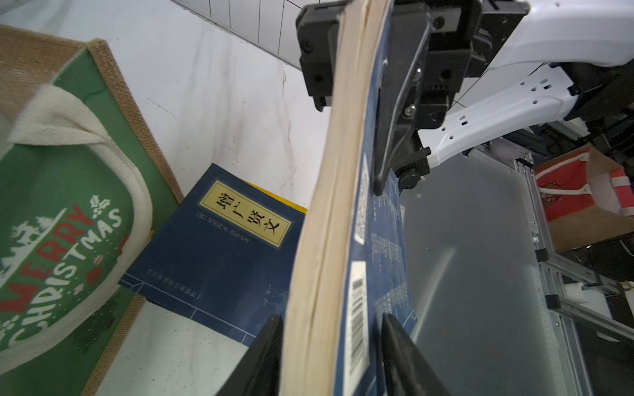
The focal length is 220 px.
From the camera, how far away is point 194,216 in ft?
0.732

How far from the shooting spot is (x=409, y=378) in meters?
0.063

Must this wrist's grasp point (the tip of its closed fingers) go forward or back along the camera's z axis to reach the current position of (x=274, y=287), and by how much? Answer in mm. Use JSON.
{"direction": "forward", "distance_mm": 129}

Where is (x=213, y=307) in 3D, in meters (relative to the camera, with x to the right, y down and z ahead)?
(-0.105, 0.093, 0.203)

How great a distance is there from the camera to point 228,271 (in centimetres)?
21.7

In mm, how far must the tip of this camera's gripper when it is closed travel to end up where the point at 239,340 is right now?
152

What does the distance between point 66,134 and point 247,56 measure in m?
0.493

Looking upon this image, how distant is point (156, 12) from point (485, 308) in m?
0.928

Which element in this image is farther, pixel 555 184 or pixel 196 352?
pixel 555 184

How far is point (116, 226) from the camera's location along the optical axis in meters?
0.205

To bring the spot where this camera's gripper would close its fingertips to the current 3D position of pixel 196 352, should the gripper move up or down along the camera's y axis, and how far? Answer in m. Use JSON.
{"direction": "down", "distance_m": 0.134}

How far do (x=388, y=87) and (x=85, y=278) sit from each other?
284 mm

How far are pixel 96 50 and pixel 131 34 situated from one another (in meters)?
0.440

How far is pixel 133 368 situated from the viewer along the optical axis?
262mm

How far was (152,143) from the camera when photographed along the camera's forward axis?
23.4 cm

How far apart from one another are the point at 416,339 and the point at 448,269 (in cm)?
15.7

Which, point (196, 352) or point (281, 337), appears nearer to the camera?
point (281, 337)

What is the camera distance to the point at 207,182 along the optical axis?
239 millimetres

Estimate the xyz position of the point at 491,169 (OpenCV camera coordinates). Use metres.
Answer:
(0.493, -0.083, 0.673)

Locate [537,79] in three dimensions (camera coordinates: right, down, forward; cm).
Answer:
(29.6, -16.0, 31.6)

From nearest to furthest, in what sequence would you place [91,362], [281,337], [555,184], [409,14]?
[281,337] < [409,14] < [91,362] < [555,184]

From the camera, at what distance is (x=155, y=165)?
0.820ft

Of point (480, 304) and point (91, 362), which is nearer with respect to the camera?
point (91, 362)

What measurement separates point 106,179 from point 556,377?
0.789 metres

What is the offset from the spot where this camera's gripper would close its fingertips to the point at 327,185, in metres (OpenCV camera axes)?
(0.000, -0.054, -0.025)

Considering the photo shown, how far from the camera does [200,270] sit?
209 mm

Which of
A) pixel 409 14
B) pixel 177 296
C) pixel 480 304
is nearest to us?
pixel 409 14
